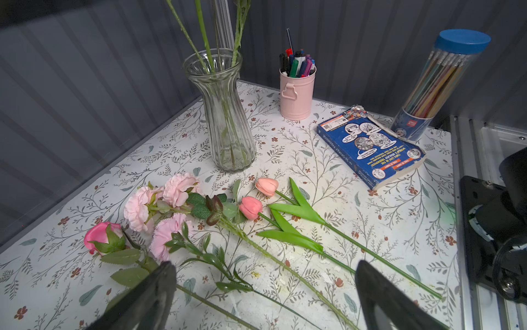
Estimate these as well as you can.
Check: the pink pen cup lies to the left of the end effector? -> No.
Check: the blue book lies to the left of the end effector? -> No.
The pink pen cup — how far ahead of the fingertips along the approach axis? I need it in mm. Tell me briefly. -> Looks like 424 mm.
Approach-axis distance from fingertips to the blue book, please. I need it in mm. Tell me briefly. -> Approx. 291 mm.
